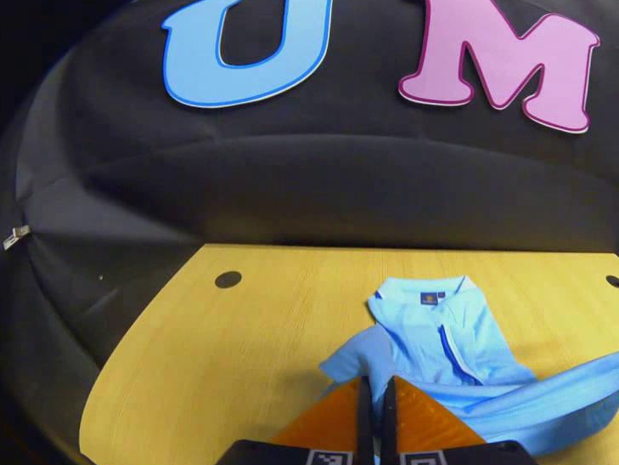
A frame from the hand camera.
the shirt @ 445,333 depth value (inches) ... 11.9
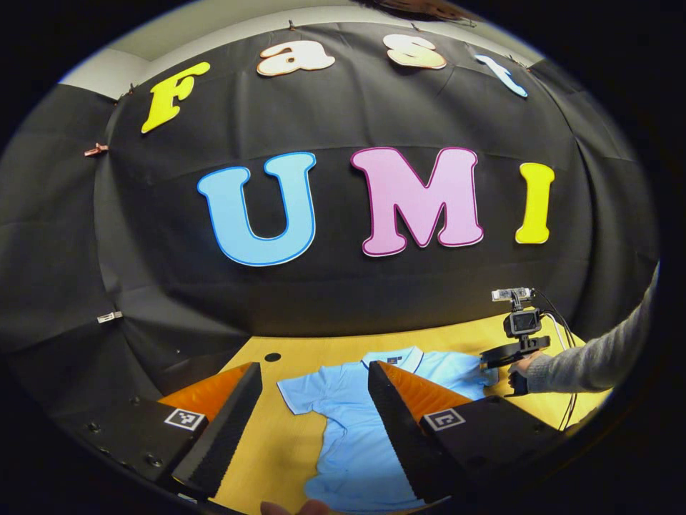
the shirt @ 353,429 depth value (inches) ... 12.7
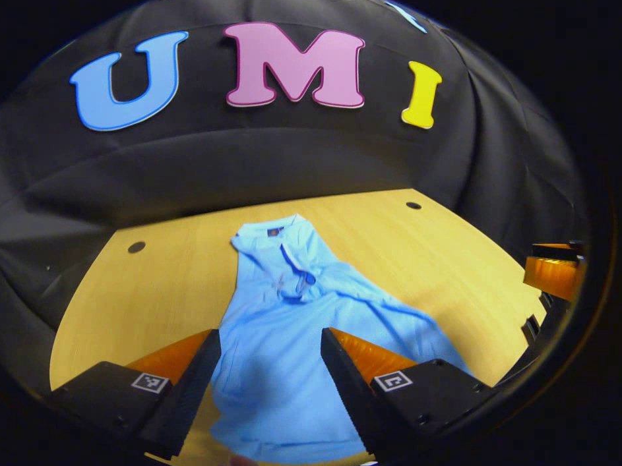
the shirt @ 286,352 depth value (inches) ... 8.9
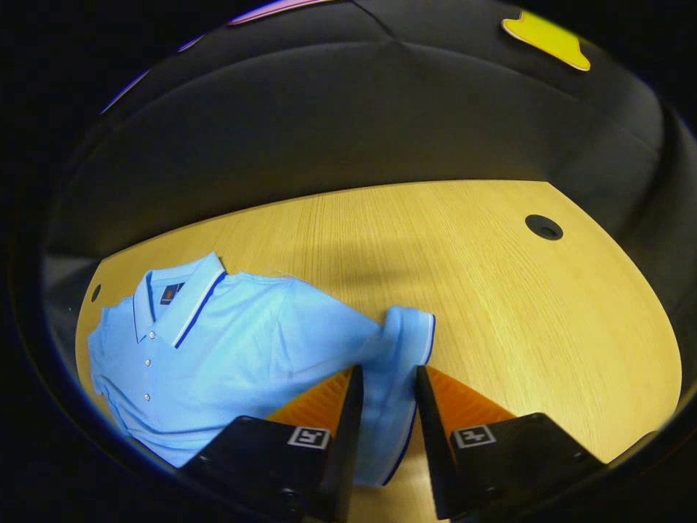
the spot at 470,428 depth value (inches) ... 2.2
